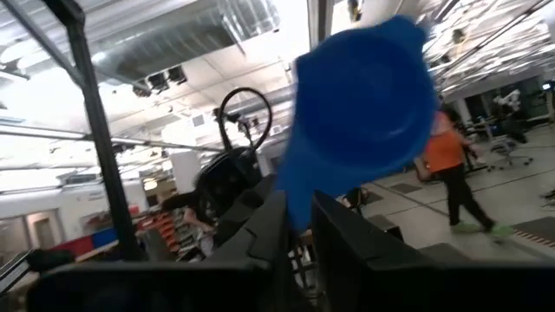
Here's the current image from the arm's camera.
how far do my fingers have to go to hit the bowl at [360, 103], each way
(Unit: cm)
right 3.0; up 3.1; forward 4.1
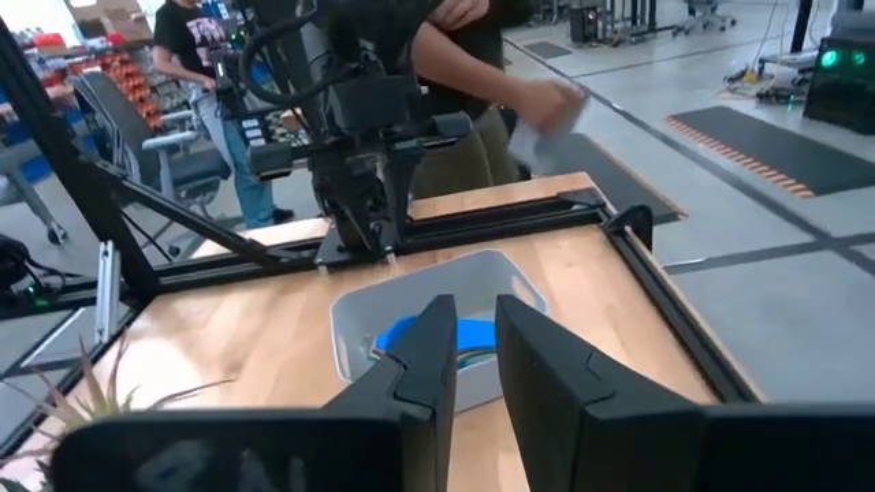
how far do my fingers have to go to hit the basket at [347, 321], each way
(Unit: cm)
left 10.3; down 18.8; forward 31.8
